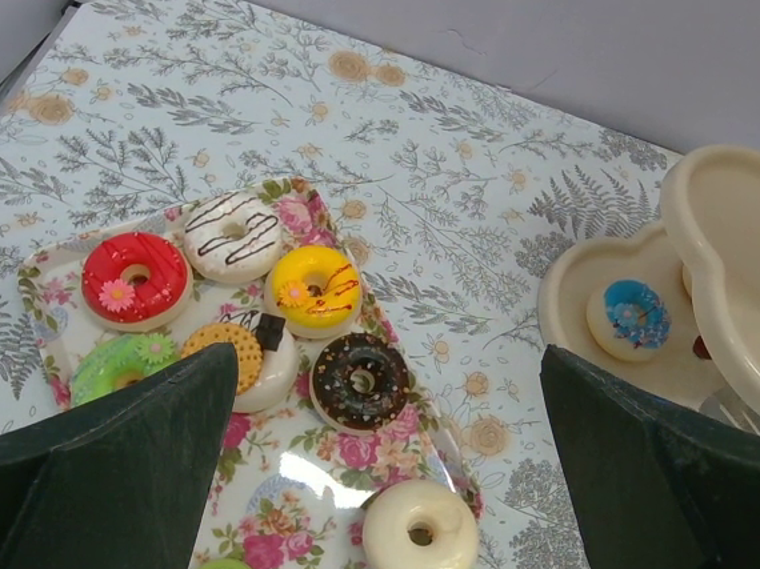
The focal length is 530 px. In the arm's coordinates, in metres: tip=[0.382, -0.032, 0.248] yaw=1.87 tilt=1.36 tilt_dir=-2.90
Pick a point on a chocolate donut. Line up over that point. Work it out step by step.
Chocolate donut: pixel (362, 379)
Spot straight below the gripper: (304, 473)
Offset right in the image ≈ 0.031 m
Offset up in the image ≈ 0.060 m
Image right, in the arm's axes = (cos(yaw), sin(yaw)) = (cos(1.87), sin(1.87)) = (-0.295, 0.956)
Image up, in the arm's axes = (-sin(yaw), cos(yaw)) = (-0.956, -0.295)
Move = offset right × image right + offset up × image up = 0.031 × (-0.295, 0.956) + 0.060 × (-0.956, -0.295) = (-0.067, 0.012) m
Target = tip + move = (0.382, -0.032) + (-0.067, 0.012) = (0.315, -0.020) m
Distance to move = √((-0.067)² + 0.012²) = 0.068 m
Lined up already (within 0.02 m)? 0.068 ≥ 0.02, so no
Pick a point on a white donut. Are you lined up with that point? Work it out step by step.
White donut: pixel (420, 536)
Spot straight below the gripper: (304, 473)
Offset right in the image ≈ 0.069 m
Offset up in the image ≈ -0.037 m
Image right, in the arm's axes = (cos(yaw), sin(yaw)) = (cos(1.87), sin(1.87)) = (-0.295, 0.956)
Image up, in the arm's axes = (-sin(yaw), cos(yaw)) = (-0.956, -0.295)
Move = offset right × image right + offset up × image up = 0.069 × (-0.295, 0.956) + (-0.037) × (-0.956, -0.295) = (0.015, 0.077) m
Target = tip + move = (0.382, -0.032) + (0.015, 0.077) = (0.397, 0.045) m
Distance to move = √(0.015² + 0.077²) = 0.078 m
Lined up (within 0.02 m)? 0.078 ≥ 0.02, so no
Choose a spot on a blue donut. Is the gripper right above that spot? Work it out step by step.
Blue donut: pixel (630, 320)
Spot straight below the gripper: (304, 473)
Offset right in the image ≈ 0.243 m
Offset up in the image ≈ 0.122 m
Image right, in the arm's axes = (cos(yaw), sin(yaw)) = (cos(1.87), sin(1.87)) = (-0.295, 0.956)
Image up, in the arm's axes = (-sin(yaw), cos(yaw)) = (-0.956, -0.295)
Move = offset right × image right + offset up × image up = 0.243 × (-0.295, 0.956) + 0.122 × (-0.956, -0.295) = (-0.188, 0.196) m
Target = tip + move = (0.382, -0.032) + (-0.188, 0.196) = (0.194, 0.164) m
Distance to move = √((-0.188)² + 0.196²) = 0.272 m
Lined up (within 0.02 m)? 0.272 ≥ 0.02, so no
